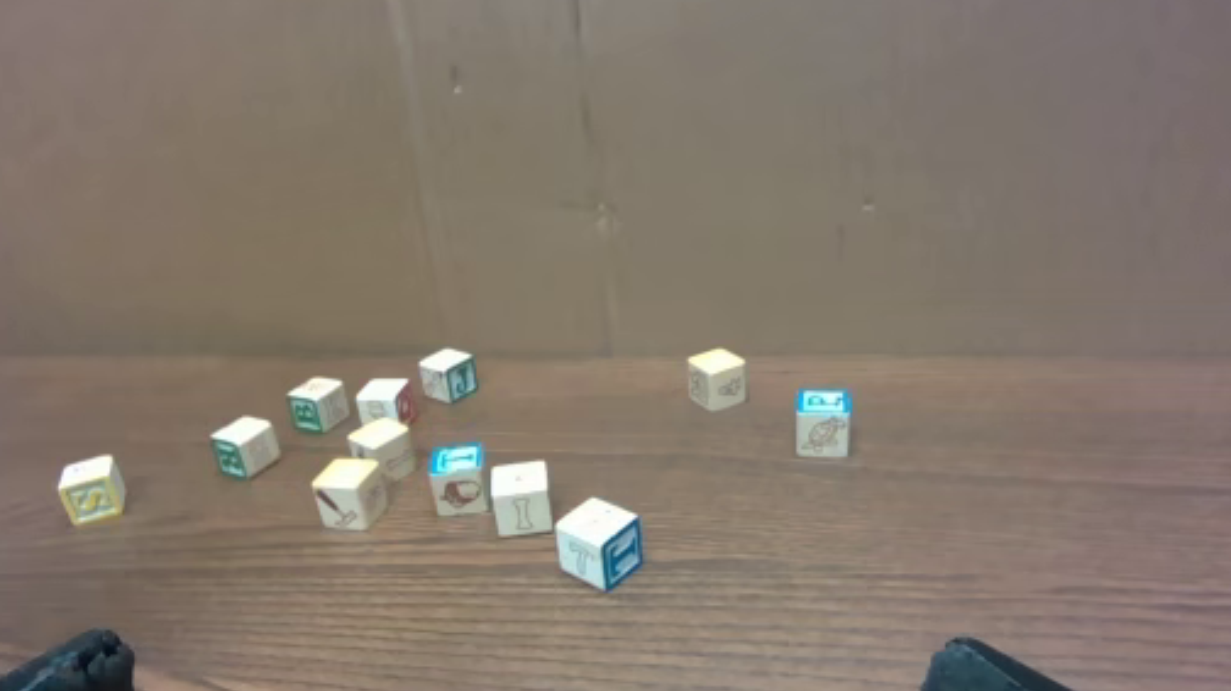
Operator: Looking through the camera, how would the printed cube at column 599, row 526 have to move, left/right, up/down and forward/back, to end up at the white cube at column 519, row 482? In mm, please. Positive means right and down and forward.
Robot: [-41, -16, +47]
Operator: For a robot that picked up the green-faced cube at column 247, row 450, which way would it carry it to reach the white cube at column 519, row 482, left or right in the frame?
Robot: right
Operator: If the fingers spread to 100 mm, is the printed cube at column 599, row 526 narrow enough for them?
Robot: yes
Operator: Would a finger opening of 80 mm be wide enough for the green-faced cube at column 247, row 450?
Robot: yes
